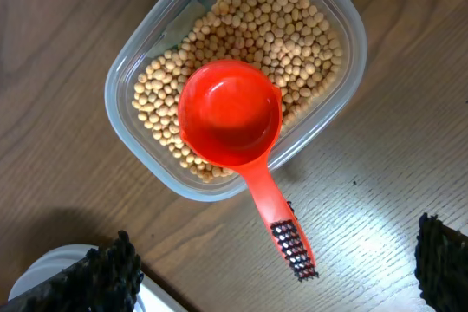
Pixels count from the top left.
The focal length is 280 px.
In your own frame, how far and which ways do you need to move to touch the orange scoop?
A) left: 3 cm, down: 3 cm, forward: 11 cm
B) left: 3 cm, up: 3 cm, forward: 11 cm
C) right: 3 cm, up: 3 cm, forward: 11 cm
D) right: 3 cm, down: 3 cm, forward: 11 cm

B)

